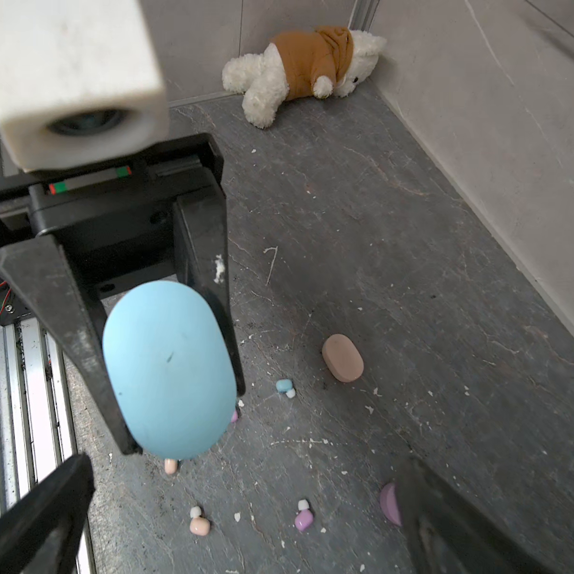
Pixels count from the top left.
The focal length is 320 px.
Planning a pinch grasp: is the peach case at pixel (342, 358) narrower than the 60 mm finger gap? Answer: yes
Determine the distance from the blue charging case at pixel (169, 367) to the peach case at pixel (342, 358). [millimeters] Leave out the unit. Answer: 352
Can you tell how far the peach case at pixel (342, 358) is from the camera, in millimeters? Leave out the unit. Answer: 420
